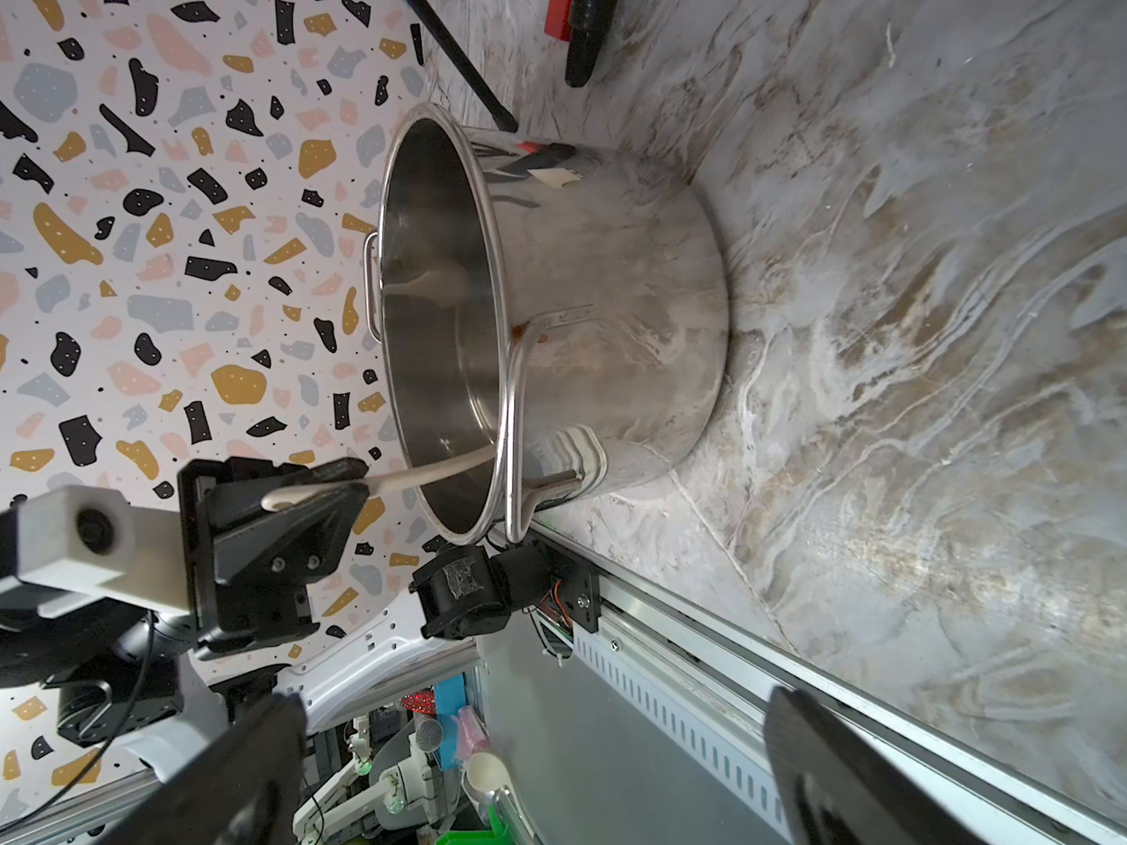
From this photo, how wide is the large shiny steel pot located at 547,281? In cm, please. It's about 21.0 centimetres across.
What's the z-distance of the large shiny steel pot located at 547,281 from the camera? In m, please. The camera is 0.239 metres from the large shiny steel pot located at 547,281.
